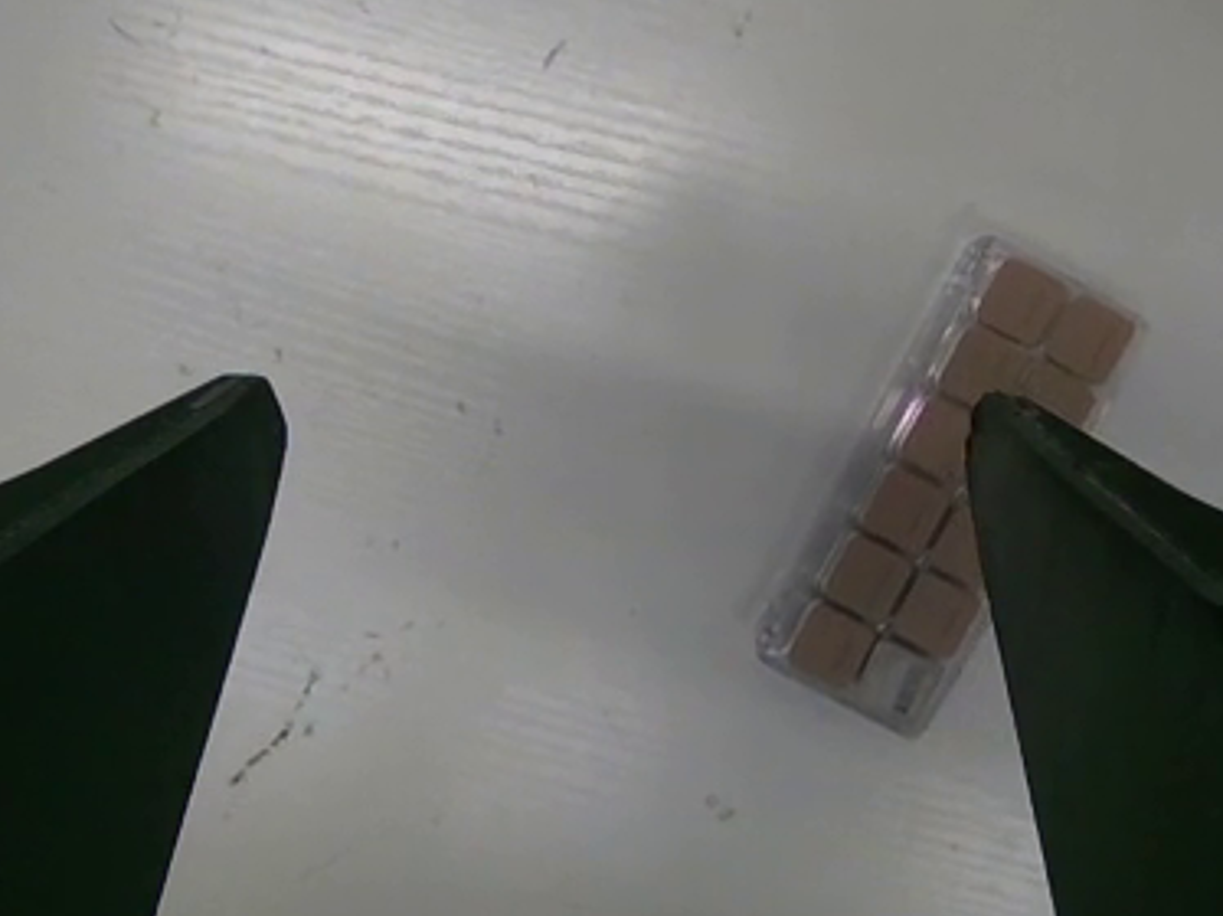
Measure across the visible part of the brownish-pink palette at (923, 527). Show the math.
Physical size ≈ 12.7 cm
Opposite edges: (832, 695), (1062, 276)
Size in pixels = √((1062 − 832)² + (695 − 276)²) = 478 px
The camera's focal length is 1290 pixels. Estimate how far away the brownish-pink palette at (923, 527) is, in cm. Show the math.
Depth = focal length × physical size ÷ size in pixels = 1290 × 12.7 ÷ 478 = 34.3 cm
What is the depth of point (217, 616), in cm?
13.3
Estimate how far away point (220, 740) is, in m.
0.353
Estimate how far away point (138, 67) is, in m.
0.347
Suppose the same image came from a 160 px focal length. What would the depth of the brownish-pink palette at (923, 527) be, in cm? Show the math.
Depth = focal length × physical size ÷ size in pixels = 160 × 12.7 ÷ 478 = 4.3 cm
